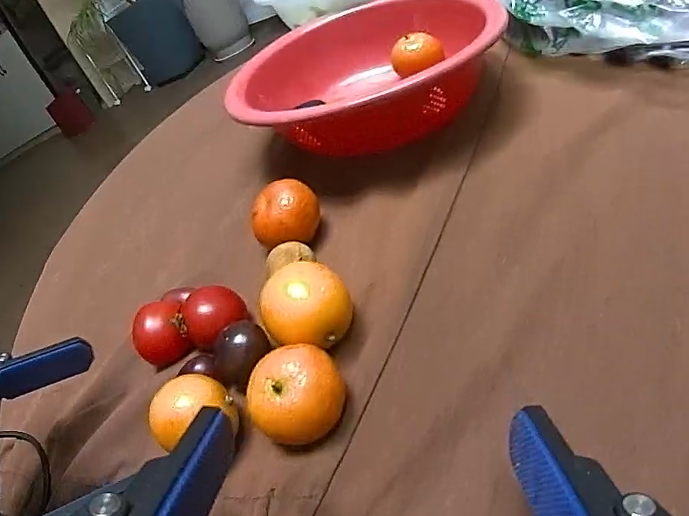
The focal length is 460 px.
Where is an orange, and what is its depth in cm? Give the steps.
Location: (294, 390)
Edges: (296, 344), (296, 445)
Size in the image = 445 − 344 = 101 px
Physical size ≈ 3.7 cm
Distance = focal length × physical size ÷ size in the image = 460 × 3.7 ÷ 101 = 16.9 cm
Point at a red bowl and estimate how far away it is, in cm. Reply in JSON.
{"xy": [336, 58], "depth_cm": 34.0}
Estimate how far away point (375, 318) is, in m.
0.20
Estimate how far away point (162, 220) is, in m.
0.32
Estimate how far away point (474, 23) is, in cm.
27.3
